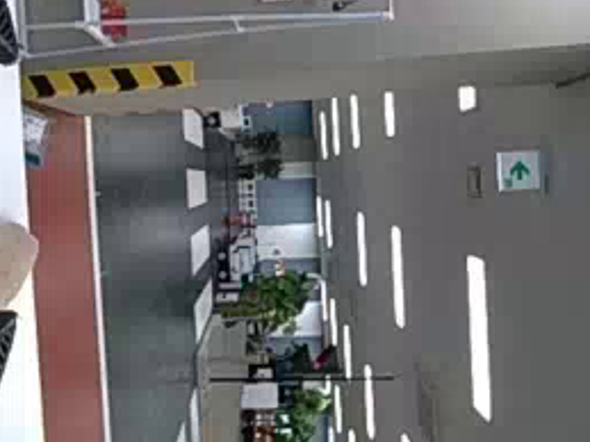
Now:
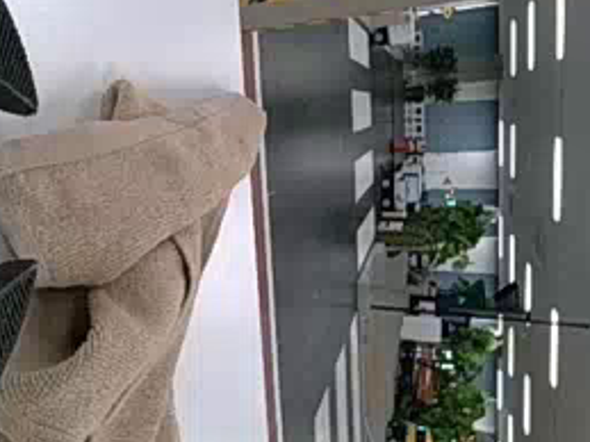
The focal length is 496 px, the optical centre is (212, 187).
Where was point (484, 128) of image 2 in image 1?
[305, 203]
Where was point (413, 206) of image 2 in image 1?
[247, 276]
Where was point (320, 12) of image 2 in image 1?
[145, 105]
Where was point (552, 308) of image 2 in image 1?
[366, 365]
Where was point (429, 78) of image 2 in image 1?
[258, 157]
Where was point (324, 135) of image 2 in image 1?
[160, 213]
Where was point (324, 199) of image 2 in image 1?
[161, 273]
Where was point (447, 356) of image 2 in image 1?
[284, 420]
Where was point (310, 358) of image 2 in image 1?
[148, 441]
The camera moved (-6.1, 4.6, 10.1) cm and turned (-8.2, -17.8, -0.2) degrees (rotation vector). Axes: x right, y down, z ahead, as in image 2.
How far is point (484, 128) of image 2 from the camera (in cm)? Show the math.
Same point in image 1: (305, 203)
Lens distortion: small
With the camera's turn undone = (305, 203) rotated by (8.2, 17.8, 0.2) degrees = (482, 130)
Disparity in x = 482 - 484 = -2 px, too small to triangulate
Depth by eye ≈ 975.3 cm
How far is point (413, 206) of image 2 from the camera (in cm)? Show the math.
Same point in image 1: (247, 276)
Lens distortion: small
With the camera's turn undone = (247, 276) rotated by (8.2, 17.8, 0.2) degrees = (409, 208)
Disparity in x = 409 - 413 = -4 px, too small to triangulate
Depth by eye ≈ 922.6 cm
